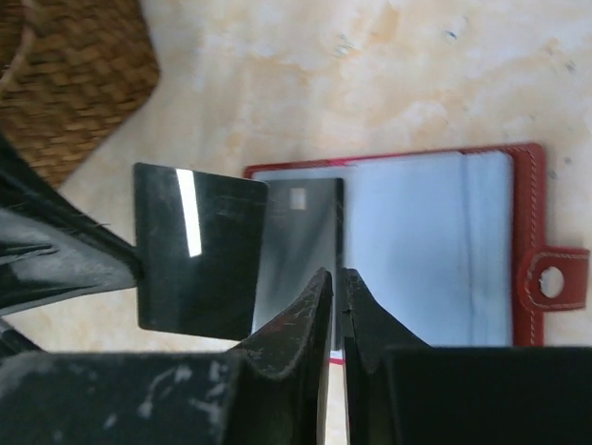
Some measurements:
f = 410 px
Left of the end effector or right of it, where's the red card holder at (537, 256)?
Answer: Measured against the claw, the red card holder at (537, 256) lies right.
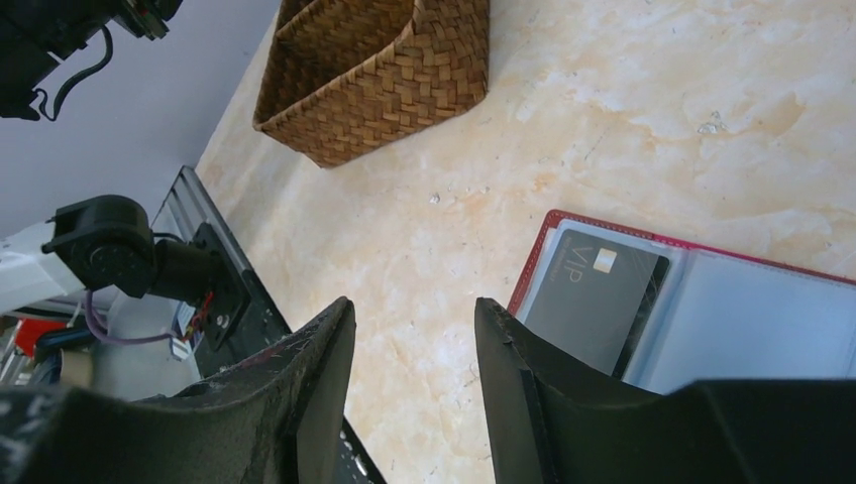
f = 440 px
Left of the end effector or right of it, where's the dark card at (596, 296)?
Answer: Measured against the claw, the dark card at (596, 296) lies right.
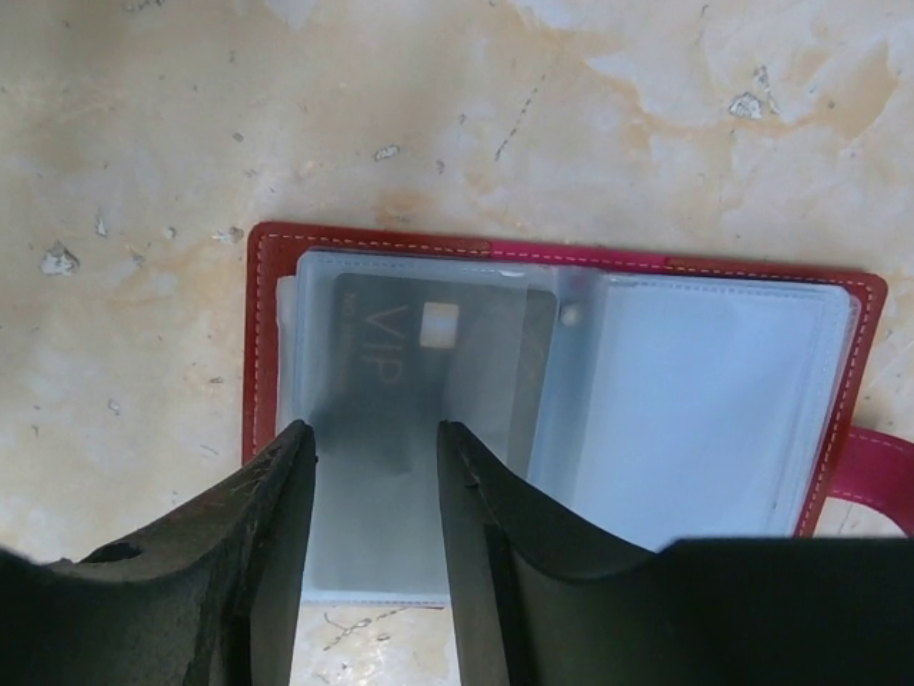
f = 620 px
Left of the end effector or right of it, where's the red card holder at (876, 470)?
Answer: Measured against the claw, the red card holder at (876, 470) lies right.
